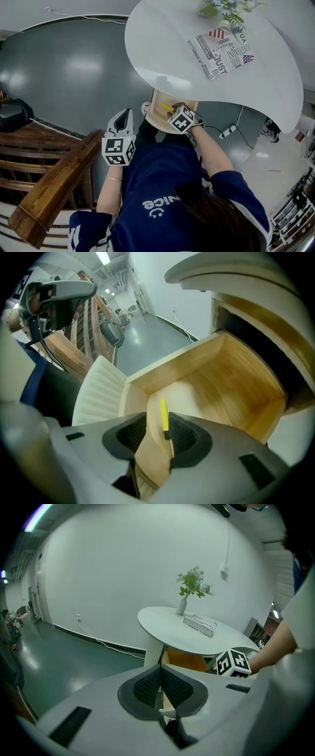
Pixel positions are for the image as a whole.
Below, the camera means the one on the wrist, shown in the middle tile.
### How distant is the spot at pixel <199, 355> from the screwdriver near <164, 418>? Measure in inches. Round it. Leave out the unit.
7

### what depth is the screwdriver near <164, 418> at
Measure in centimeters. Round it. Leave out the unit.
17

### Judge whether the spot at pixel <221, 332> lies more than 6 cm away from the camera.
Yes.

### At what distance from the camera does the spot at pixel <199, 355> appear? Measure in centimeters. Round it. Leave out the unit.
17

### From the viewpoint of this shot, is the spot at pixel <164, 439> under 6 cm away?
No.

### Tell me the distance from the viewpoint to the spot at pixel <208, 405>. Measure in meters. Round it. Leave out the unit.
0.16

